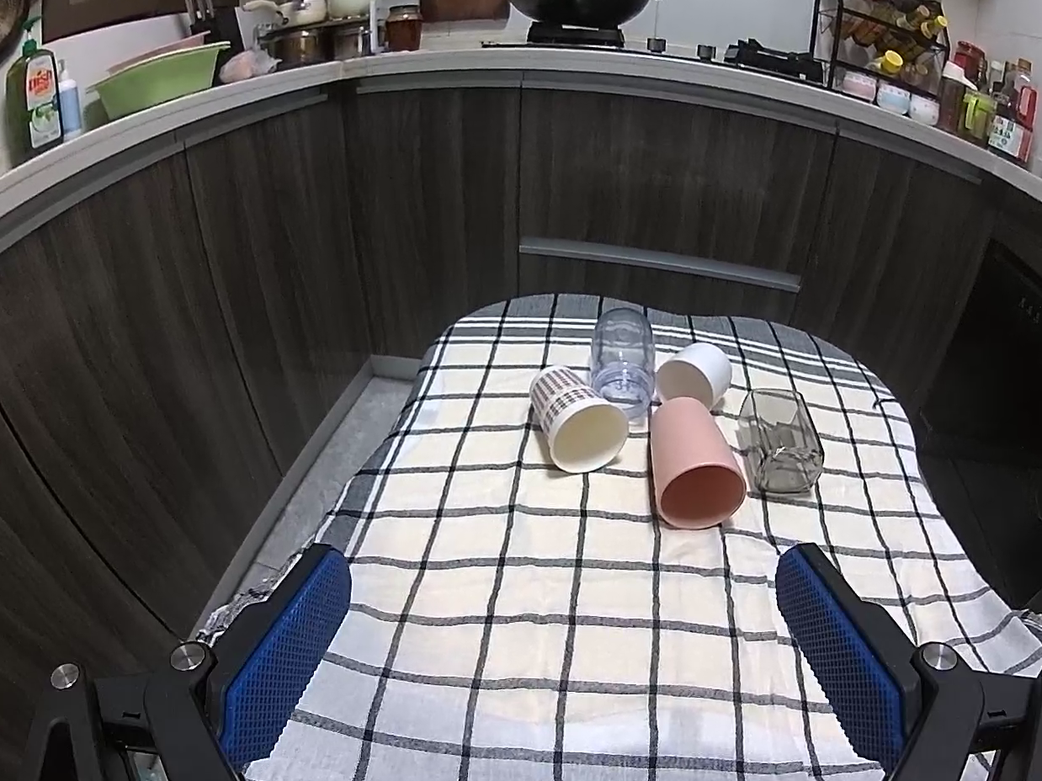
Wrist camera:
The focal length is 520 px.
> For which would a laser rangefinder at the camera measure a shorter light flight time: the white cup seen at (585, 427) or the wok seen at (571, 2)?
the white cup
> In a depth map coloured red for near and blue for far, would the wok be redder than the white cup?
no
